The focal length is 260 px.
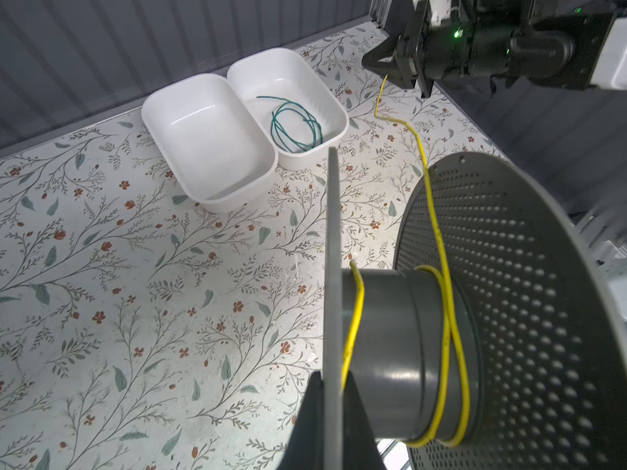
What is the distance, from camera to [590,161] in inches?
20.03

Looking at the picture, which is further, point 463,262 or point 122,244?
point 122,244

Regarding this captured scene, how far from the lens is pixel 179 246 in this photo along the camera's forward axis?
18.07 inches

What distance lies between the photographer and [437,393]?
10.5 centimetres

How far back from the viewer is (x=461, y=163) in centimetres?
12.8

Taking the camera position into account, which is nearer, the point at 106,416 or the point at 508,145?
the point at 106,416

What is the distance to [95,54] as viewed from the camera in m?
0.492

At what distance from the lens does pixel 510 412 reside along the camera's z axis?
3.35 inches

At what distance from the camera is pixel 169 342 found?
40.7cm

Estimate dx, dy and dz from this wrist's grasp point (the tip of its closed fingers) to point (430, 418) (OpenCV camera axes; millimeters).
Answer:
(43, 20, 13)

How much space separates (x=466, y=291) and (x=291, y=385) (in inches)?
13.84

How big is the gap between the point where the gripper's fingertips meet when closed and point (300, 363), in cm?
34.1

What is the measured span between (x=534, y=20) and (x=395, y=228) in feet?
1.050

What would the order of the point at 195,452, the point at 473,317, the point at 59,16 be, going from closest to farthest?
the point at 473,317 < the point at 195,452 < the point at 59,16

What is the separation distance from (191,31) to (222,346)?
1.858 ft

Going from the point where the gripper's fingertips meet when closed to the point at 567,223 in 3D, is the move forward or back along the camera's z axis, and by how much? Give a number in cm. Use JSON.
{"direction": "back", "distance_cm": 1.9}

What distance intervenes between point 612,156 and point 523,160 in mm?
156

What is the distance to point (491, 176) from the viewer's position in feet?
0.344

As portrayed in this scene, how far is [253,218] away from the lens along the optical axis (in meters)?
0.488

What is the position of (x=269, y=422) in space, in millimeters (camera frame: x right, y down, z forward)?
(-61, 247, 378)

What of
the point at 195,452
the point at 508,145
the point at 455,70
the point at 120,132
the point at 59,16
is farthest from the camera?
the point at 508,145

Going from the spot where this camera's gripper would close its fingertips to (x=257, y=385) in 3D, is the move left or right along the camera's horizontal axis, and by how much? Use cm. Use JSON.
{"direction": "left", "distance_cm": 8.6}

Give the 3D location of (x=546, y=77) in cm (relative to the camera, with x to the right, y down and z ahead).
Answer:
(23.8, -15.0, 25.4)

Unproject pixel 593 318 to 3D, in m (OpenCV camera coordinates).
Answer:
(0.071, 0.020, 0.062)

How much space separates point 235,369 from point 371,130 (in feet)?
1.672

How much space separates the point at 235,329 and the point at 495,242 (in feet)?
1.298
